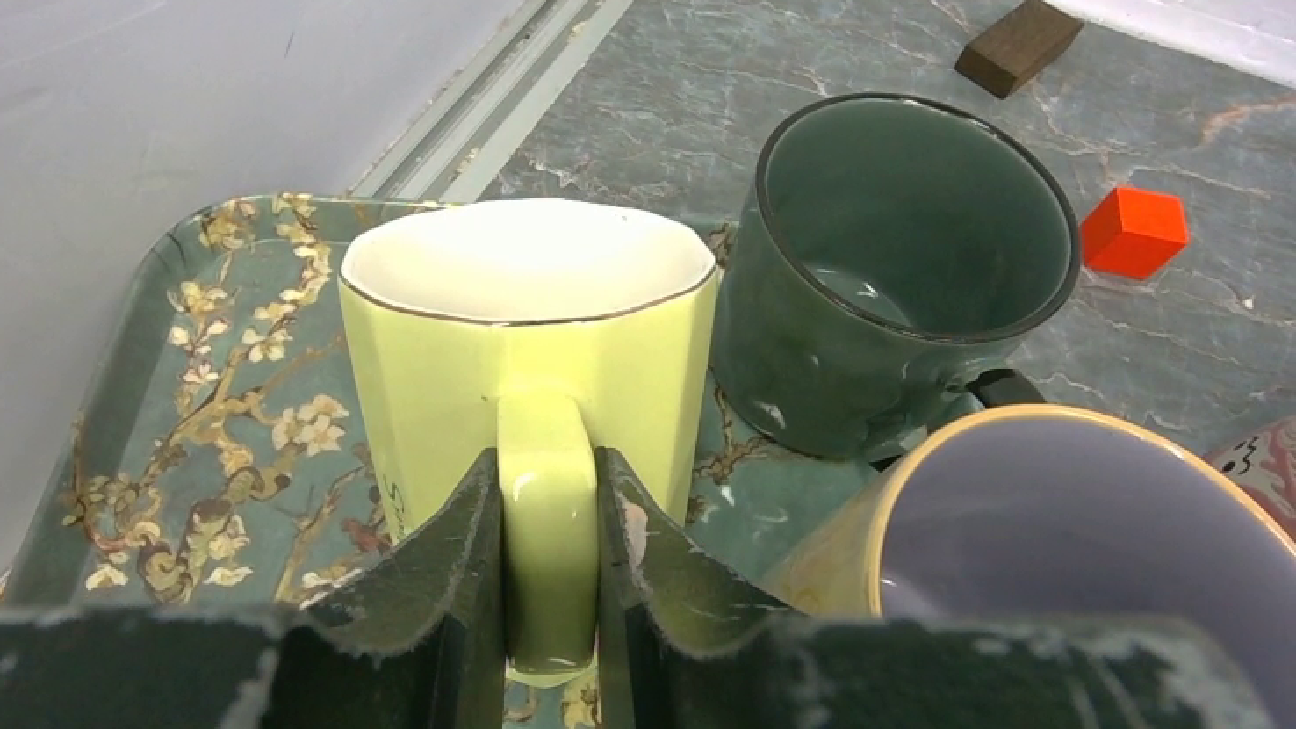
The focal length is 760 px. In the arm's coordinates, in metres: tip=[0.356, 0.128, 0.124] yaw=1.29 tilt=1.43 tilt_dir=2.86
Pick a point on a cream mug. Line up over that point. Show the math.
Cream mug: at (532, 360)
Spot straight below the gripper: (553, 467)
Gap right in the image ≈ -0.004 m
Gap up in the image ≈ 0.009 m
Image right, in the arm's axes = (cos(yaw), sin(yaw)) = (cos(1.29), sin(1.29)) = (0.277, 0.961)
Image up, in the arm's axes = (-sin(yaw), cos(yaw)) = (-0.961, 0.277)
Move = gap right · image right + gap up · image up = -0.004 · (0.277, 0.961) + 0.009 · (-0.961, 0.277) = (-0.010, -0.001) m
Target = tip + move = (0.356, 0.128) + (-0.010, -0.001) = (0.346, 0.127) m
Distance to move = √((-0.010)² + (-0.001)²) = 0.010 m
Lined up before moving (within 0.02 m)? 0.010 < 0.02, so yes
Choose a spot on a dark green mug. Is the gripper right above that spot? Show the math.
Dark green mug: at (905, 239)
Spot straight below the gripper: (553, 467)
Gap right in the image ≈ 0.124 m
Gap up in the image ≈ 0.115 m
Image right, in the arm's axes = (cos(yaw), sin(yaw)) = (cos(1.29), sin(1.29)) = (0.277, 0.961)
Image up, in the arm's axes = (-sin(yaw), cos(yaw)) = (-0.961, 0.277)
Move = gap right · image right + gap up · image up = 0.124 · (0.277, 0.961) + 0.115 · (-0.961, 0.277) = (-0.076, 0.151) m
Target = tip + move = (0.356, 0.128) + (-0.076, 0.151) = (0.280, 0.279) m
Distance to move = √((-0.076)² + 0.151²) = 0.169 m
Lined up (within 0.02 m)? 0.169 ≥ 0.02, so no
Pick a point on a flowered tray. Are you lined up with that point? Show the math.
Flowered tray: at (213, 498)
Spot straight below the gripper: (553, 467)
Gap right in the image ≈ -0.113 m
Gap up in the image ≈ 0.035 m (measured parallel to the ground, though from here the point appears below the landing spot)
Image right, in the arm's axes = (cos(yaw), sin(yaw)) = (cos(1.29), sin(1.29)) = (0.277, 0.961)
Image up, in the arm's axes = (-sin(yaw), cos(yaw)) = (-0.961, 0.277)
Move = gap right · image right + gap up · image up = -0.113 · (0.277, 0.961) + 0.035 · (-0.961, 0.277) = (-0.065, -0.099) m
Target = tip + move = (0.356, 0.128) + (-0.065, -0.099) = (0.291, 0.029) m
Distance to move = √((-0.065)² + (-0.099)²) = 0.118 m
Lined up (within 0.02 m)? 0.118 ≥ 0.02, so no
